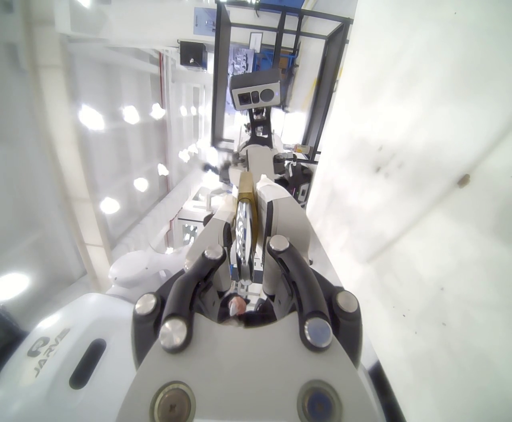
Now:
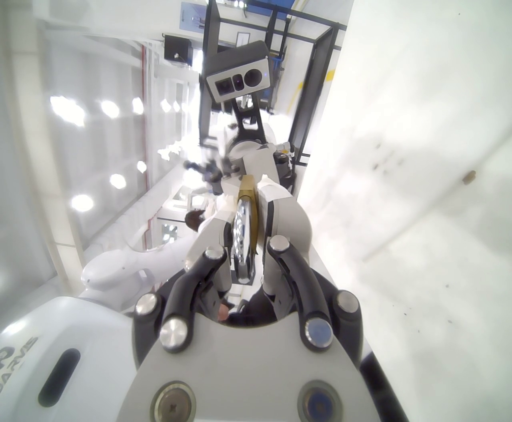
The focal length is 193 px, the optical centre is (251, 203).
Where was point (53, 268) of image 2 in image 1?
[83, 267]
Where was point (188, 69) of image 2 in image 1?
[204, 72]
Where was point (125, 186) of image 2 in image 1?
[147, 188]
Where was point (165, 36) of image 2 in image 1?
[180, 42]
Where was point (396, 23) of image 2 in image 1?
[397, 22]
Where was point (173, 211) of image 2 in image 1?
[193, 212]
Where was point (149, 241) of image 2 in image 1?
[171, 241]
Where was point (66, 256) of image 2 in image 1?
[95, 255]
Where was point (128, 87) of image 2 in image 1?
[147, 93]
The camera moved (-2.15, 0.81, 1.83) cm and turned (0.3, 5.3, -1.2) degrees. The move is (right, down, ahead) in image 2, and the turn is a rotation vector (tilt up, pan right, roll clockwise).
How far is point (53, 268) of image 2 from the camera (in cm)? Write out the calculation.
Match in image 1: (83, 267)
Lens distortion: too large to triangulate
Depth by eye ≈ 316.7 cm
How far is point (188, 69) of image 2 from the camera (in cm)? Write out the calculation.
Match in image 1: (204, 72)
Lens distortion: small
Without the rotation = (204, 72) rotated by (-0.3, -5.3, 1.2) degrees = (188, 69)
Shift in x = 188 − 188 = 0 px, too small to triangulate
Depth by eye ≈ 473.8 cm
